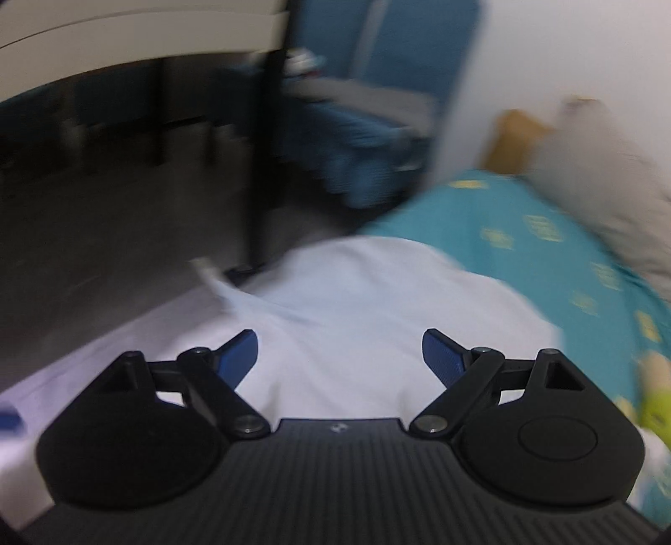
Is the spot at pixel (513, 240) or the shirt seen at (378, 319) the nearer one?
shirt seen at (378, 319)
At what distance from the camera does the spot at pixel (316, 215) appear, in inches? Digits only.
41.1
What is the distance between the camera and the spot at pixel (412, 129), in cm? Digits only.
70.6
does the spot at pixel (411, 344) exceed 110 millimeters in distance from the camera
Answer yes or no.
Yes.
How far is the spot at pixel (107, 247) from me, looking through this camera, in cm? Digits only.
73.5
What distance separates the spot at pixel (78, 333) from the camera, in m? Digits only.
0.532
